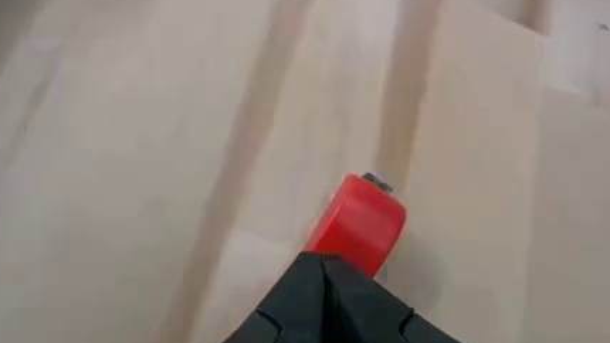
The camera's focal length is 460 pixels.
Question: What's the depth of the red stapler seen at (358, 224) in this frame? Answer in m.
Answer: 0.102 meters

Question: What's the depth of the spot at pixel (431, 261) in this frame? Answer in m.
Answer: 0.111 meters

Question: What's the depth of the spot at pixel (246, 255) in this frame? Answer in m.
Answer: 0.101 meters

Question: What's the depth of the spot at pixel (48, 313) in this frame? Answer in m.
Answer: 0.085 meters

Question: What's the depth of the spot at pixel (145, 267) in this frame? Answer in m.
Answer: 0.094 meters

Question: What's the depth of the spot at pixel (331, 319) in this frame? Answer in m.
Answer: 0.085 meters

